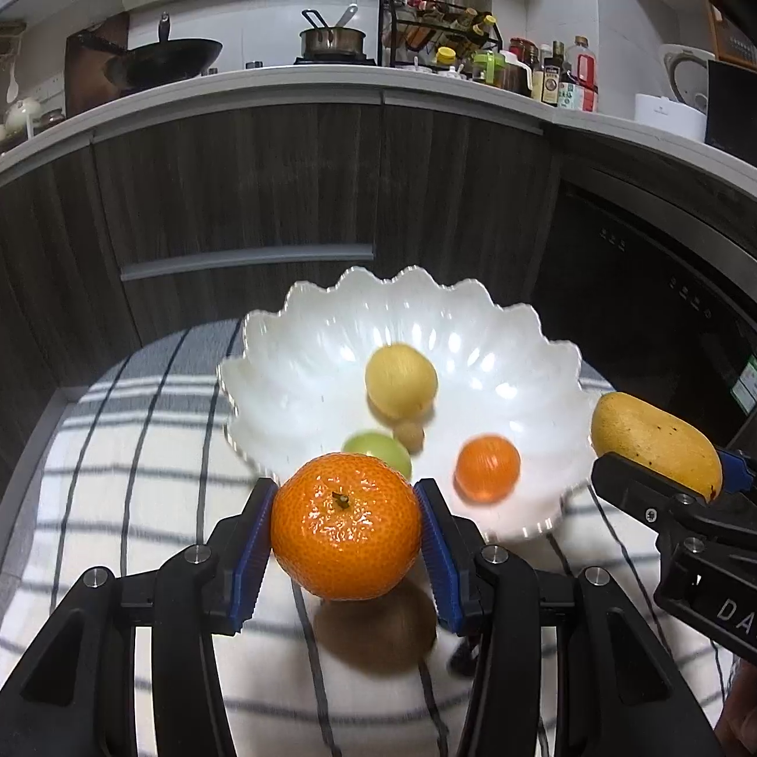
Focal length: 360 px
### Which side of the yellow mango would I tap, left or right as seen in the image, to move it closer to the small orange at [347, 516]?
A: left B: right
B

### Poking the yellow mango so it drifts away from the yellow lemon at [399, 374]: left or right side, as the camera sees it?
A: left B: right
A

